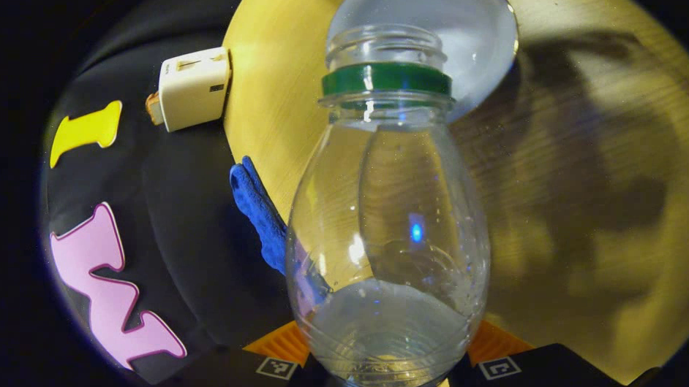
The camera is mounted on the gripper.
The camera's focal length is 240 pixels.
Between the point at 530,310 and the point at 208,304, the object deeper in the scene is the point at 208,304.
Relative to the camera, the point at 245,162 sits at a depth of 0.394 m.
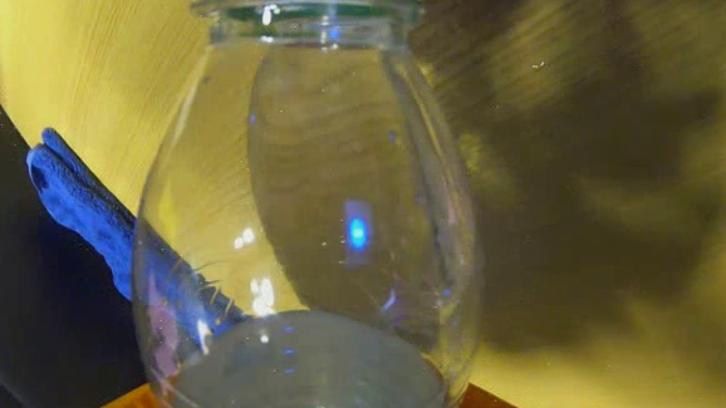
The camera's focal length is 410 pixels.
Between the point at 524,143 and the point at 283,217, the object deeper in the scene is the point at 524,143.
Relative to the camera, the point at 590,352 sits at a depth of 0.226 m.
